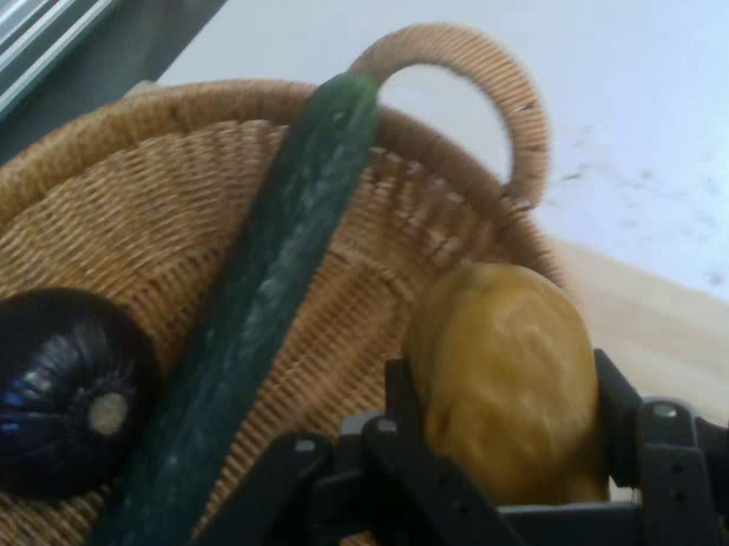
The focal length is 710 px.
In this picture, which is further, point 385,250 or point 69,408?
point 385,250

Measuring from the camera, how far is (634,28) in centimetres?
47.4

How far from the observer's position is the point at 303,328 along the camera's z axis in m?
0.342

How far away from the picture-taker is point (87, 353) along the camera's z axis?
0.857 ft

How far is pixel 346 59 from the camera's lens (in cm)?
44.5

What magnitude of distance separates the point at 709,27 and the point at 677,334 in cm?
23.7

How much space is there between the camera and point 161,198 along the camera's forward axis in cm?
34.3

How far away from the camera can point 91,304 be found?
277mm

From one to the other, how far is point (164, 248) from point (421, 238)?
4.93 inches

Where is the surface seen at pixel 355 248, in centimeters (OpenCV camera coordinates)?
(-0.4, -1.3, 36.1)

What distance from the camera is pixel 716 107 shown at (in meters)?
0.445

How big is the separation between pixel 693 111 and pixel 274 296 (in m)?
0.305

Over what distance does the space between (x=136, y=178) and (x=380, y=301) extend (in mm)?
129

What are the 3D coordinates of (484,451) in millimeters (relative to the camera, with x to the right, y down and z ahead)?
(26, 38, 154)

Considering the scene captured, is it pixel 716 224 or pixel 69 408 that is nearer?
pixel 69 408

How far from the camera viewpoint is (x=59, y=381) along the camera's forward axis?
25.3 centimetres

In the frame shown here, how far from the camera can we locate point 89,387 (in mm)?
261

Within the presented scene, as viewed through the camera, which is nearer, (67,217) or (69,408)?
(69,408)

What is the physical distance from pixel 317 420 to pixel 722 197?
0.876ft

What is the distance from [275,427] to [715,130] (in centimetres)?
31.9

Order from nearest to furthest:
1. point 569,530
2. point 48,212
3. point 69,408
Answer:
point 569,530 < point 69,408 < point 48,212

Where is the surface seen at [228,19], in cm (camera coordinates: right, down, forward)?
(-8.6, -16.0, 45.4)

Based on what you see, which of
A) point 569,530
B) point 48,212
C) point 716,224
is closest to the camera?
point 569,530
